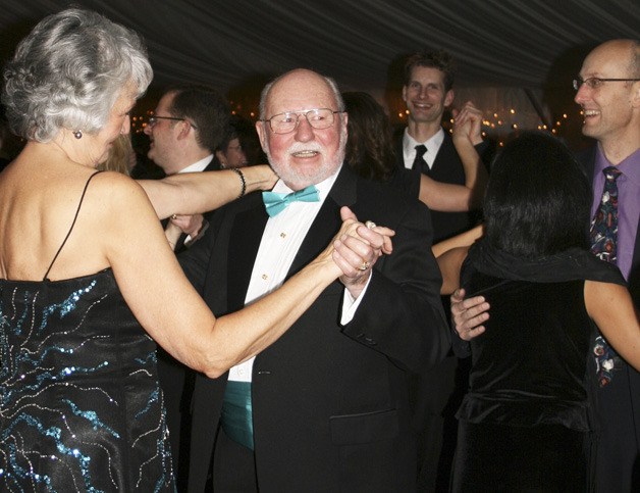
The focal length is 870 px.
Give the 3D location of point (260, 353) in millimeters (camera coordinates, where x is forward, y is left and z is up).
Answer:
(2428, 166, -297)

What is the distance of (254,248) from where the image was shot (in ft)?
8.68

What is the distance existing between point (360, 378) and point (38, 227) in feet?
3.12

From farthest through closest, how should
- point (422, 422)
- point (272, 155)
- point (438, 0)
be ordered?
point (438, 0)
point (422, 422)
point (272, 155)

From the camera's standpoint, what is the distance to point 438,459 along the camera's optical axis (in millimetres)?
4340

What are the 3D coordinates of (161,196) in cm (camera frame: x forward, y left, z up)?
(262, 47, 15)

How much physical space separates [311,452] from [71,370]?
2.38ft

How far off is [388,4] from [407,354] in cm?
413

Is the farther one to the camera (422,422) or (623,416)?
(422,422)

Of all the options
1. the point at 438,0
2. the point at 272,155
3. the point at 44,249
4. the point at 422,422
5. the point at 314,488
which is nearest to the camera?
the point at 44,249

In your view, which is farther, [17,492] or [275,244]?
[275,244]

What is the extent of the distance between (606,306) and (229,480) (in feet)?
3.88

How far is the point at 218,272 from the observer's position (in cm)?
269

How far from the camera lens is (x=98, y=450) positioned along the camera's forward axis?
1984 mm

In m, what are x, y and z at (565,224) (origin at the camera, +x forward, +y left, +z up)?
(2.48, -0.69, 0.06)

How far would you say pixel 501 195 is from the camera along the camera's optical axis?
8.34ft

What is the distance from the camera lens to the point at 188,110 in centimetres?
405

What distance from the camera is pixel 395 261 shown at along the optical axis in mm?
2424

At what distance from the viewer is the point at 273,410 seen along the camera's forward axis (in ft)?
7.85

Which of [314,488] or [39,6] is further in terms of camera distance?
[39,6]

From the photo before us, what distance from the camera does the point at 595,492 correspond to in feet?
8.71

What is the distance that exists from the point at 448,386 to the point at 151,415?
2.36 metres

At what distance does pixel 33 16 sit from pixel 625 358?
238 inches
